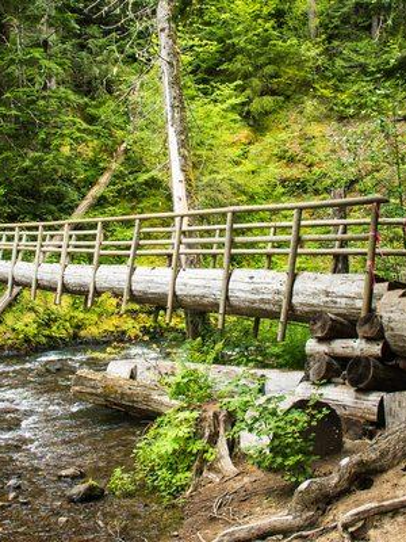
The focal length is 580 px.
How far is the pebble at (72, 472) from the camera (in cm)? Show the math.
Edges: (56, 476), (84, 471)
Real size ≈ 33.5 cm
Size in the image = √((84 - 56)² + (476 - 471)²) = 28 px
Distance = focal length × real size / size in the image = 580 × 33.5 / 28 = 693.9 cm
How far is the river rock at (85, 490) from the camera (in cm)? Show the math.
Edges: (66, 496), (104, 487)
Real size ≈ 42.5 cm
Size in the image = √((104 - 66)² + (496 - 487)²) = 39 px
Distance = focal length × real size / size in the image = 580 × 42.5 / 39 = 632.1 cm
